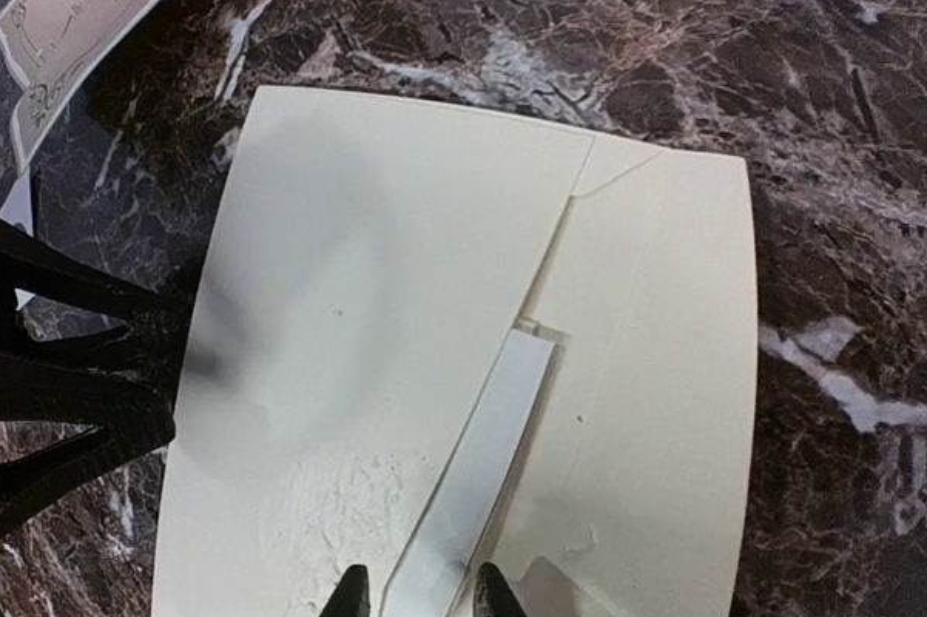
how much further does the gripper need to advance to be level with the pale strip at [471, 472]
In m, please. Approx. 0.021 m.
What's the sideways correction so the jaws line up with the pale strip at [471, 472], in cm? Probably 1.0 cm to the right.
